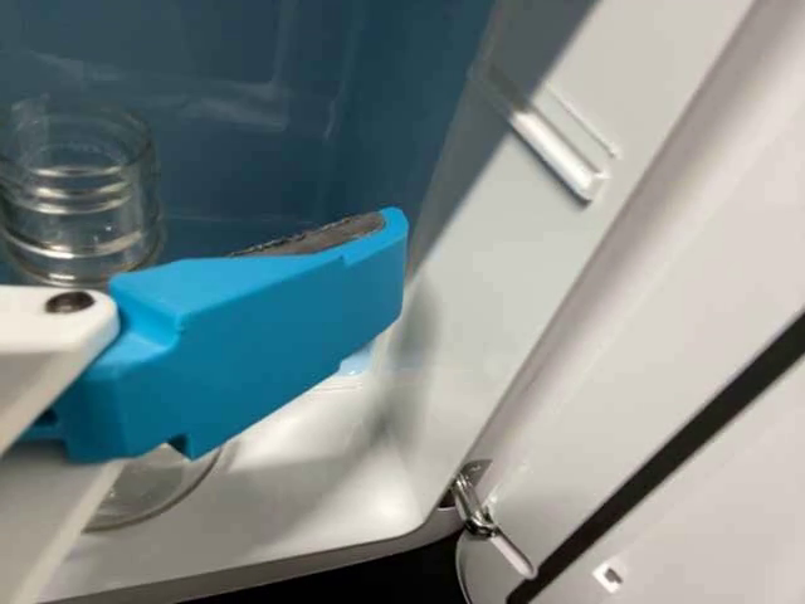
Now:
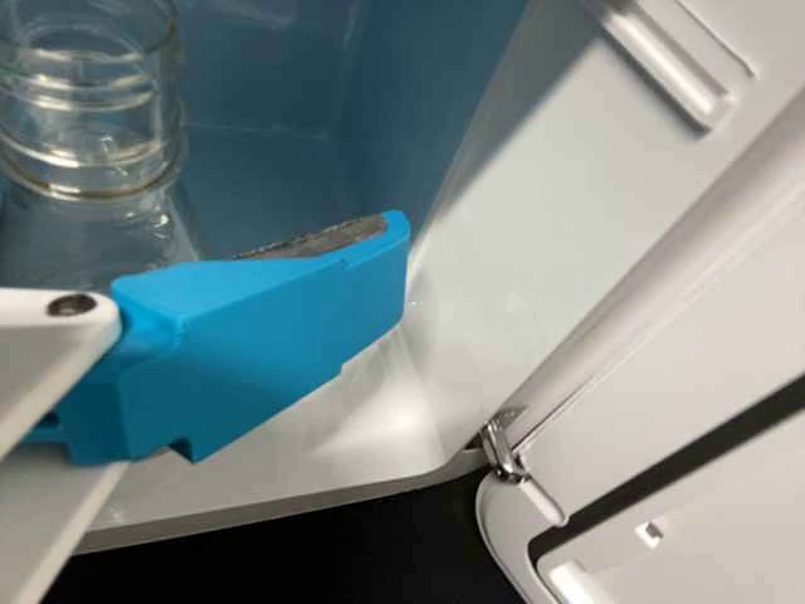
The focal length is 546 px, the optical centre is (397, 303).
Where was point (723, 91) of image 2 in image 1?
[596, 170]
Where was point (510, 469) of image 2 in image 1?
[480, 524]
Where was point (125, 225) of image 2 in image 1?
hidden
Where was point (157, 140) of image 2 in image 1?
[138, 232]
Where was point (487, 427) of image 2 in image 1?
[456, 481]
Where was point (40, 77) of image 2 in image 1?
[42, 189]
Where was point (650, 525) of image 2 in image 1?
[609, 570]
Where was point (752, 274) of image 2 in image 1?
[649, 320]
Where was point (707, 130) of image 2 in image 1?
[589, 201]
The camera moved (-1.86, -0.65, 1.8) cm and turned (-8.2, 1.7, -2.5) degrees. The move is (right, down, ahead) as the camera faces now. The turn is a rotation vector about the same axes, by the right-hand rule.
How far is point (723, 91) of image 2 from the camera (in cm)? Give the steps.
Same point in image 1: (596, 170)
Lens distortion: small
Without the rotation = (596, 170) rotated by (8.2, -1.7, 2.5) degrees = (594, 95)
Parallax in x = 594 - 723 = -129 px
Pixels from centre = 594 - 397 = 197 px
Depth = (focal length * move right - pixels from centre * move ahead) / parallax = (546 * (-1.86) - 197 * 1.8) / (-129) = (-1015.56 - 354.6) / (-129) = -1370.16 / (-129) = 10.6 cm
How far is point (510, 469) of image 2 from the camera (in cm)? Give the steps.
Same point in image 1: (480, 524)
Lens distortion: small
Without the rotation = (480, 524) rotated by (8.2, -1.7, 2.5) degrees = (453, 440)
Parallax in x = 453 - 510 = -57 px
Pixels from centre = 453 - 397 = 56 px
Depth = (focal length * move right - pixels from centre * move ahead) / parallax = (546 * (-1.86) - 56 * 1.8) / (-57) = (-1015.56 - 100.8) / (-57) = -1116.36 / (-57) = 19.6 cm
